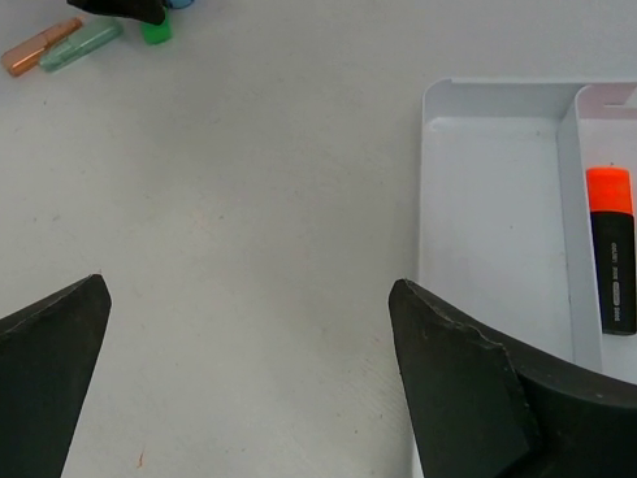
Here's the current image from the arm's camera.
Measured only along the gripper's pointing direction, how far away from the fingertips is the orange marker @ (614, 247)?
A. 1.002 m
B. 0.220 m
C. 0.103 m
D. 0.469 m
C. 0.103 m

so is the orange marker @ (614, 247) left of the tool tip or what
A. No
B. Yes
A. No

